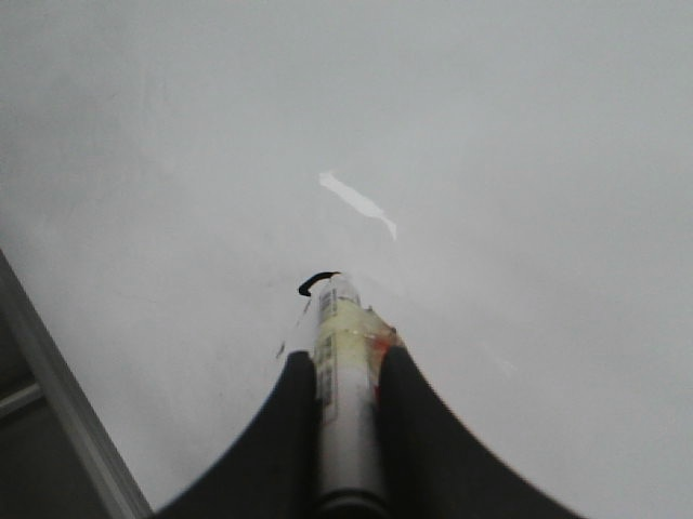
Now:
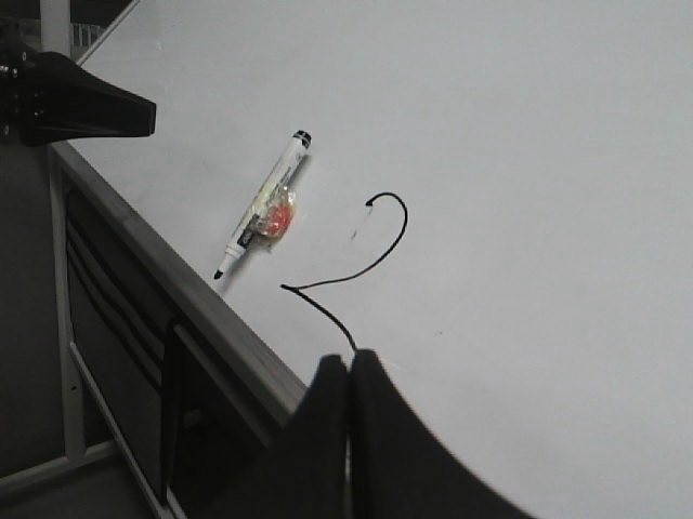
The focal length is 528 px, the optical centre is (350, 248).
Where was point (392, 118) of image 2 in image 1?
[340, 106]
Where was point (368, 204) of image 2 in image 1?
[304, 295]
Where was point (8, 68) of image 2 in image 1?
out of view
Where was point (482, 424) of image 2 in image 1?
out of view
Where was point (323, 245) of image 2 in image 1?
[234, 357]
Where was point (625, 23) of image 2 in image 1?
out of view
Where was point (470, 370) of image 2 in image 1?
out of view
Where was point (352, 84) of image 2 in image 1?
[267, 17]
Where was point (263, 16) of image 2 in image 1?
out of view
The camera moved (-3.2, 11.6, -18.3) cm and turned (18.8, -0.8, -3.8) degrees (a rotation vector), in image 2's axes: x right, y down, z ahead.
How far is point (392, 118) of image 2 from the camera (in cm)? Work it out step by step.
In image 1: (340, 106)
Lens distortion: small
With the camera's turn undone = (340, 106) rotated by (-18.8, 0.8, 3.8) degrees = (351, 282)
Parallax in y = 282 - 118 = 164 px
Pixels from centre = 282 - 248 = 34 px
Depth = (focal length * move down - pixels from centre * move ahead) / parallax = (528 * 11.6 - 34 * (-18.3)) / 164 = (6124.8 - (-622.2)) / 164 = 6747 / 164 = 41.1 cm
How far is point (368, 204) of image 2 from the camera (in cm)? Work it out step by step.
In image 1: (304, 295)
Lens distortion: small
With the camera's turn undone = (304, 295) rotated by (-18.8, 0.8, 3.8) degrees = (298, 478)
Parallax in y = 478 - 204 = 274 px
Pixels from centre = 478 - 248 = 230 px
Depth = (focal length * move down - pixels from centre * move ahead) / parallax = (528 * 11.6 - 230 * (-18.3)) / 274 = (6124.8 - (-4209)) / 274 = 10333.8 / 274 = 37.7 cm
